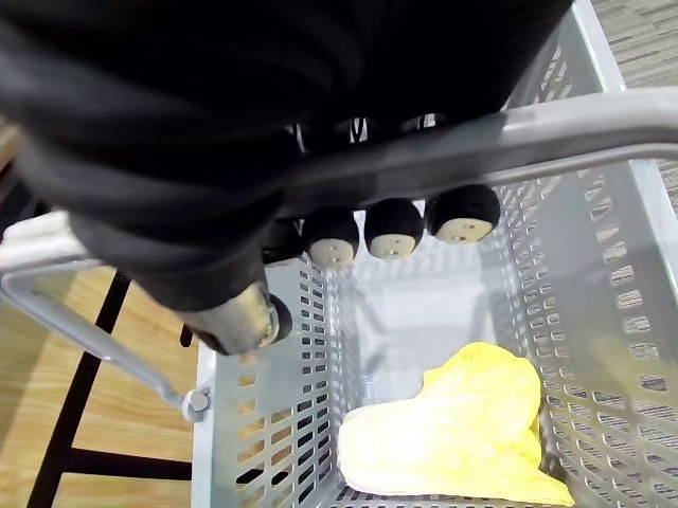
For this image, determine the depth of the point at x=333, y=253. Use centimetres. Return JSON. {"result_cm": 9.3}
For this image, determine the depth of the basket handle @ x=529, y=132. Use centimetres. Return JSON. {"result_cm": 6.9}
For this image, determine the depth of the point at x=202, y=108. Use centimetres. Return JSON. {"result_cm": 4.3}
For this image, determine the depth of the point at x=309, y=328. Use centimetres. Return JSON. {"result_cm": 32.3}
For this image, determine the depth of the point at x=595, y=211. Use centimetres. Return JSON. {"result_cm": 17.7}
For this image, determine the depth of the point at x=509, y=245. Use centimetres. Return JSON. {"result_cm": 32.7}
